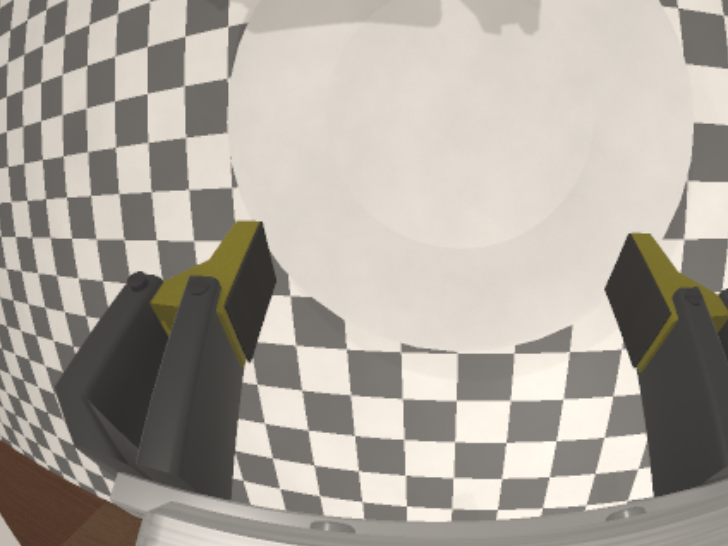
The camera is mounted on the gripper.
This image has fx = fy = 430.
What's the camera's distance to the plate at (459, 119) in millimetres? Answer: 198 millimeters
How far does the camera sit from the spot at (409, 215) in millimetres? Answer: 217 millimeters
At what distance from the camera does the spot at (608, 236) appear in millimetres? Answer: 187 millimeters
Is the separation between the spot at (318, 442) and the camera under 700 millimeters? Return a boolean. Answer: true
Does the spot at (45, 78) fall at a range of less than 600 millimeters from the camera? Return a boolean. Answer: true
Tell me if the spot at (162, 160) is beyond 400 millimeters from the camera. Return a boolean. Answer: false
